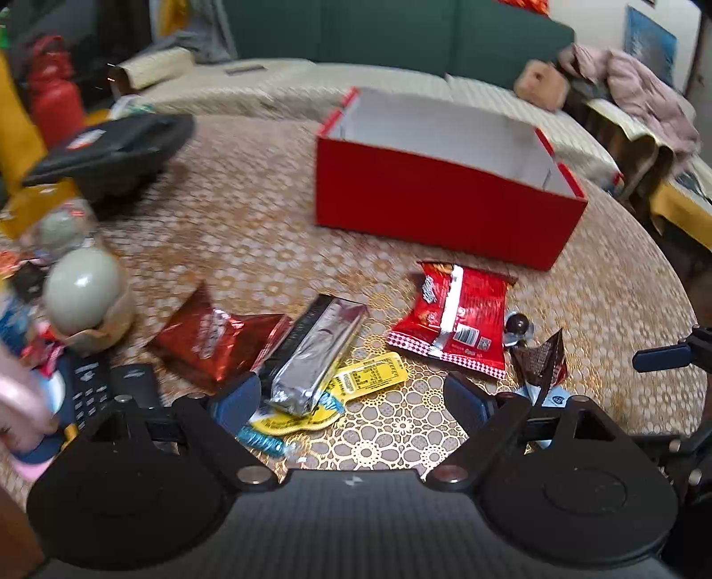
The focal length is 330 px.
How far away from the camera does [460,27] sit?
1.11 meters

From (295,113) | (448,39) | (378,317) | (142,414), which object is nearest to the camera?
(142,414)

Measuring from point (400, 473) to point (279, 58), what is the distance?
5.945 feet

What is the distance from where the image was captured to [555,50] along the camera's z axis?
1.04 m

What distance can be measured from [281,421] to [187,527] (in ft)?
0.59

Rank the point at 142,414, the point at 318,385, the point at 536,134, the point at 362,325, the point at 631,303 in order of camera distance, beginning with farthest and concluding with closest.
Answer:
the point at 536,134, the point at 631,303, the point at 362,325, the point at 318,385, the point at 142,414

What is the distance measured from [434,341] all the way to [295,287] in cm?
13.6

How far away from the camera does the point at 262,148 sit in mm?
491

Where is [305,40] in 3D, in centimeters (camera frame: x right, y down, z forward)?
(-22.8, -124.7, 125.4)

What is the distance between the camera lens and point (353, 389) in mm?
234

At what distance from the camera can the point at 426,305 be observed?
27.3cm

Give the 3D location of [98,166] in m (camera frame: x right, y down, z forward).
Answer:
(-0.308, -0.158, 0.292)

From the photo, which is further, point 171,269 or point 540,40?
point 540,40

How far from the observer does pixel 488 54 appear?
1157mm

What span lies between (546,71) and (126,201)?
159.7 centimetres

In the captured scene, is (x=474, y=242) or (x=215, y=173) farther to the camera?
(x=215, y=173)

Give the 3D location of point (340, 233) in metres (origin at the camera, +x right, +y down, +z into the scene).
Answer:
(-0.013, -0.070, 0.361)

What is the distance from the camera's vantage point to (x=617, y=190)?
2.959 ft

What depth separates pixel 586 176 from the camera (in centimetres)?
93.1

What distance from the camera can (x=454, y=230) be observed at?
33.1 centimetres

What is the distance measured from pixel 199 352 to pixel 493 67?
5.513 feet

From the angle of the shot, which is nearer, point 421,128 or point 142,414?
point 142,414

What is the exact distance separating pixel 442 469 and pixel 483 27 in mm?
1746
